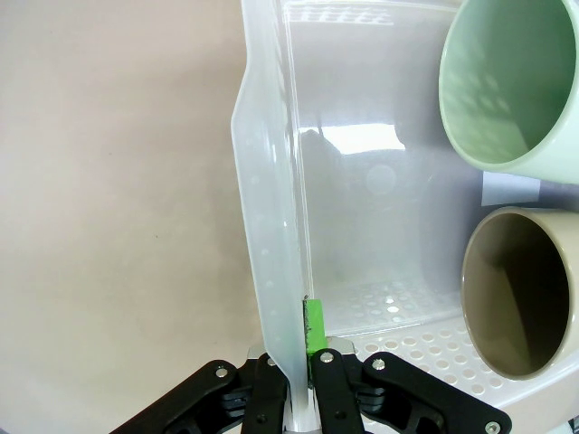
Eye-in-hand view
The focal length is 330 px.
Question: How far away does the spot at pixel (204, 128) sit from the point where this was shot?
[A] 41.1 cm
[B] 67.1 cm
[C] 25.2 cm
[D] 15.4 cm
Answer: [D] 15.4 cm

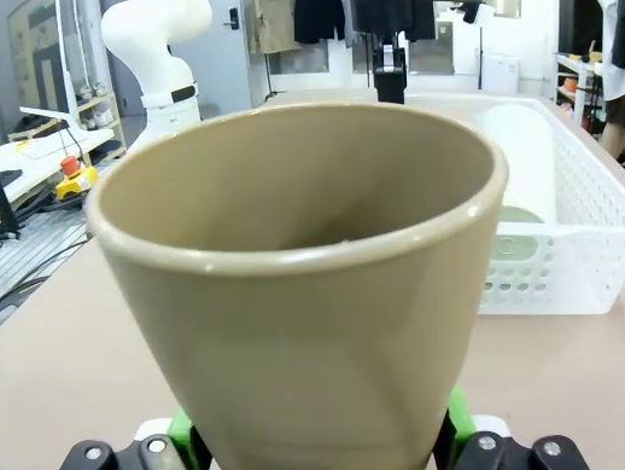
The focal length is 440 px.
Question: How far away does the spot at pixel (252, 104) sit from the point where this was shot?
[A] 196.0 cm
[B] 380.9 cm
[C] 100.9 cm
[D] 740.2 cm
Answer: [B] 380.9 cm

